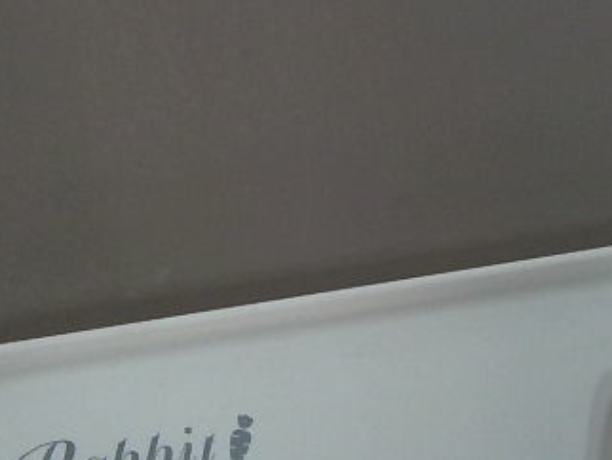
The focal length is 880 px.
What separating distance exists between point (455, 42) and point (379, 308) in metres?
0.100

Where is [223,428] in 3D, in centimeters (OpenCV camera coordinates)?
(-2.8, 6.8, 30.4)

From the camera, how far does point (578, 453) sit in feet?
0.994

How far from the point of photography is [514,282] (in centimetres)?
30.6

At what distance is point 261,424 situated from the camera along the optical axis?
30.4cm

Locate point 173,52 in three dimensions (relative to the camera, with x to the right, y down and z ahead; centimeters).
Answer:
(-4.7, -6.4, 31.6)

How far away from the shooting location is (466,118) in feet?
1.032

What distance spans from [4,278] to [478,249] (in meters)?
0.165

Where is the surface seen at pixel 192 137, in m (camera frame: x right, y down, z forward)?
(-0.040, -0.033, 0.314)

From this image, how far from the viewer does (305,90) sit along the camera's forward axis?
1.034 feet

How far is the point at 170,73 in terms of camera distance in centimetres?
31.6

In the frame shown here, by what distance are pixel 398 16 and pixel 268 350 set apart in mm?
128

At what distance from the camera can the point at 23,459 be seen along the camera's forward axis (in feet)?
0.994

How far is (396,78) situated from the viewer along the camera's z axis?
316 mm

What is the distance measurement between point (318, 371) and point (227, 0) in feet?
0.446

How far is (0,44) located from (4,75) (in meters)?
0.011

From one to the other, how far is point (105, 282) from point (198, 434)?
6.2 cm

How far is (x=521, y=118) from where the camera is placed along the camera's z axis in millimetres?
315
